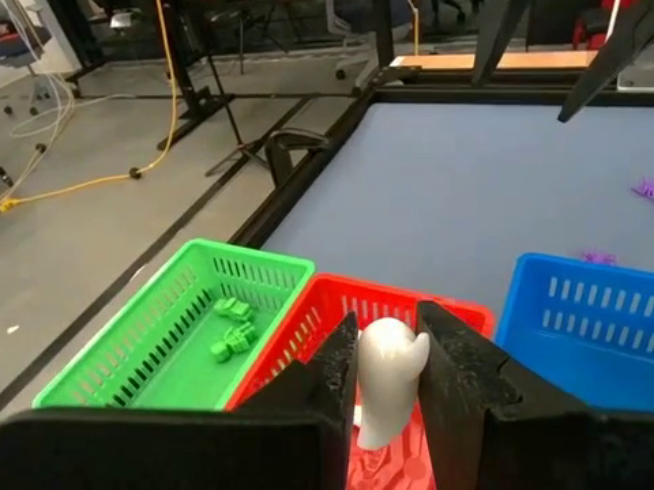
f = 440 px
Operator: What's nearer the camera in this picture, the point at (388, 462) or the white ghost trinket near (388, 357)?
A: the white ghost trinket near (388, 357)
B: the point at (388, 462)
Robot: A
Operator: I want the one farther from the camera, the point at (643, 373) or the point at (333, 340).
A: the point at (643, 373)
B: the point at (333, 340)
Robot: A
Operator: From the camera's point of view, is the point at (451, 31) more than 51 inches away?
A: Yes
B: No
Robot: A
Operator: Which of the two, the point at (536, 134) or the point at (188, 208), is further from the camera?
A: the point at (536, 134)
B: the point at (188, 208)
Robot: B
